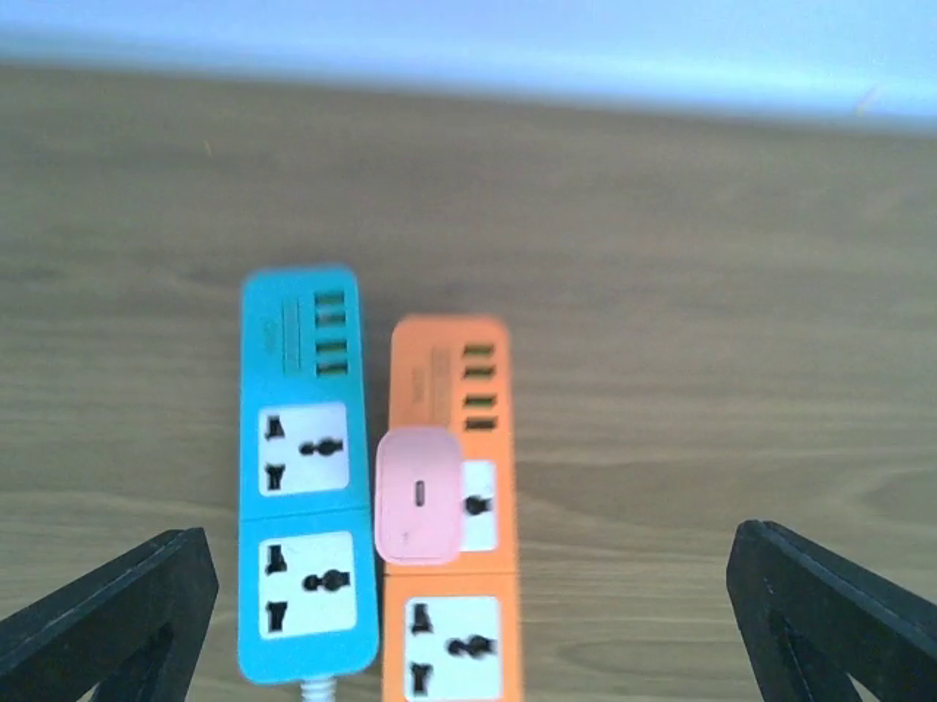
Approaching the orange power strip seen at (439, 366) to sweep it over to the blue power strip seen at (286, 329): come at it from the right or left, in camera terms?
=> Right.
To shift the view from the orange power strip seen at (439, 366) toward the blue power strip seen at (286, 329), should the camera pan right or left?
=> Left.
